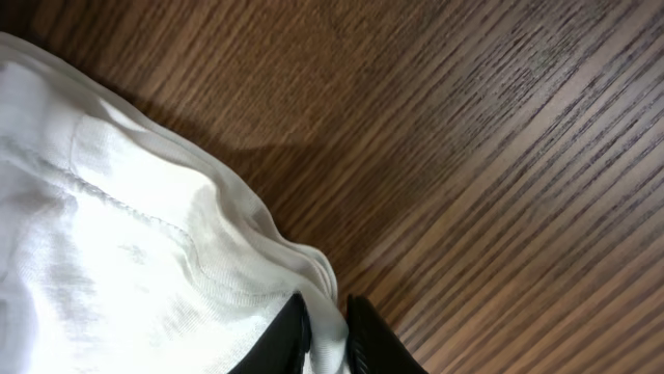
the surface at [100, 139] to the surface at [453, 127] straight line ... 0.093 meters
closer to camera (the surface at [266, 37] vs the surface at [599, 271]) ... The surface at [266, 37]
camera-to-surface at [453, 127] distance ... 0.090 meters
